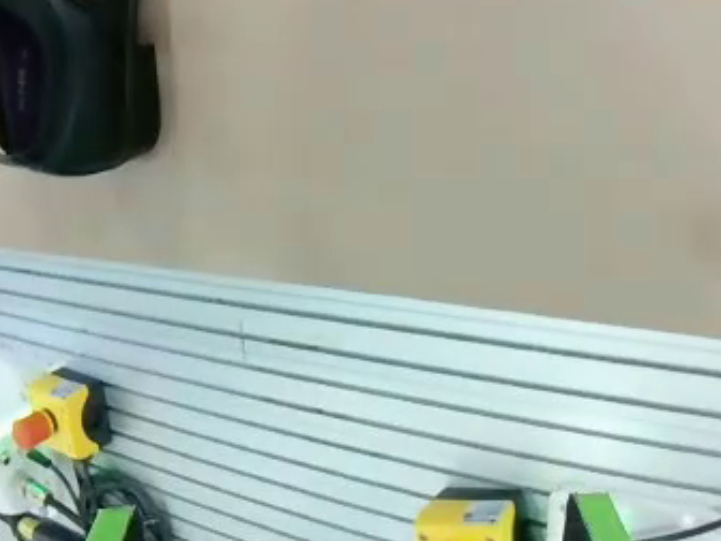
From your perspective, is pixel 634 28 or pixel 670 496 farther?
pixel 670 496

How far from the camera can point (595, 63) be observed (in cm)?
33.8

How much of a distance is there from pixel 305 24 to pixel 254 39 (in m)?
0.036

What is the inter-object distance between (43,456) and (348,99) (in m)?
0.663

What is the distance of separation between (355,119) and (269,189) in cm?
7.5

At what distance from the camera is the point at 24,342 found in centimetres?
89.3

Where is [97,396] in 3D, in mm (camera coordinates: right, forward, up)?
(-291, 823, -138)

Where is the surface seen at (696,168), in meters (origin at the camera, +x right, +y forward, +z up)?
(0.151, 0.328, 0.047)

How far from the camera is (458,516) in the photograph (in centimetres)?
56.9

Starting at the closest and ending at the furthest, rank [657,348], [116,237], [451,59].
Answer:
[451,59] → [657,348] → [116,237]

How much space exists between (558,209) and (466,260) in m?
0.058

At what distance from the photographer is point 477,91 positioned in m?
0.372

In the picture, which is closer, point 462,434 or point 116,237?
point 116,237

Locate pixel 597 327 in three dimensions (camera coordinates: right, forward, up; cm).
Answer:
(16.2, 51.7, -3.8)

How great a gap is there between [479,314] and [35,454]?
1.936 ft

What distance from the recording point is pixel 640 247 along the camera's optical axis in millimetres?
353

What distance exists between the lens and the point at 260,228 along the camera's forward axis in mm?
467

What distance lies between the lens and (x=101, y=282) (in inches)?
30.63

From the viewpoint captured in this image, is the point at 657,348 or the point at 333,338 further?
the point at 333,338

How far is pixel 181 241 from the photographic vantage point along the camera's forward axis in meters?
0.504

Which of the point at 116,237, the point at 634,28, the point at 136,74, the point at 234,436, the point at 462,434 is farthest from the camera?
the point at 234,436

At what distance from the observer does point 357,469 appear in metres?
0.670

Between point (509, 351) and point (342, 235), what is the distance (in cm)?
18.6
